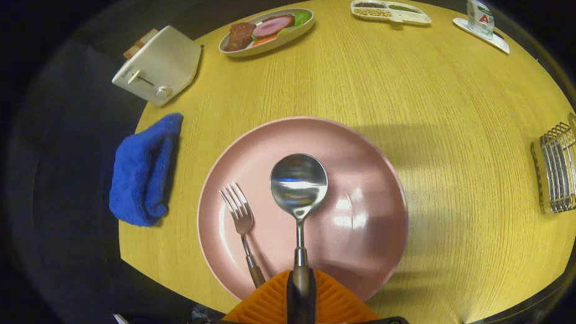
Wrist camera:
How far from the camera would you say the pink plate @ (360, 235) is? The camera is 13.7 cm from the pink plate @ (360, 235).
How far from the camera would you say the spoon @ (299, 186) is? The camera is 14.1 cm from the spoon @ (299, 186).
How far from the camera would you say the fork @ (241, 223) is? The camera is 17.2 cm from the fork @ (241, 223).
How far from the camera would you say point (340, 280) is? The camera is 12.5 cm from point (340, 280).
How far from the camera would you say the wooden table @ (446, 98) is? The camera is 16.2 cm from the wooden table @ (446, 98).
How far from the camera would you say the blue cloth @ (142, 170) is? The camera is 21.2 cm from the blue cloth @ (142, 170).
